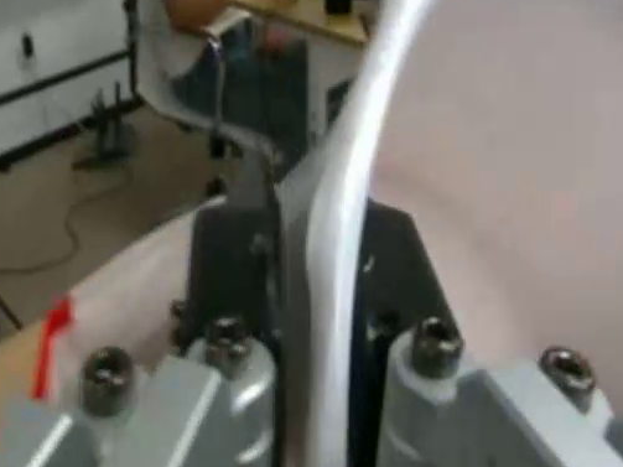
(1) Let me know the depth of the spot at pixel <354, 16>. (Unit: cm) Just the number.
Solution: 142.5
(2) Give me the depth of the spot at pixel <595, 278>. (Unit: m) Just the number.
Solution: 0.244
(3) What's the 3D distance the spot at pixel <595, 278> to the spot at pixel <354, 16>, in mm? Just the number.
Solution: 1246
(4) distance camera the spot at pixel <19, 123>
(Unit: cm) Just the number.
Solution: 273.4
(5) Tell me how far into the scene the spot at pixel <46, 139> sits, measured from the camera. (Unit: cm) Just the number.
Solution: 286.0
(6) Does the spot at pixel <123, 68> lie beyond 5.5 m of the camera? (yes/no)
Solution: no
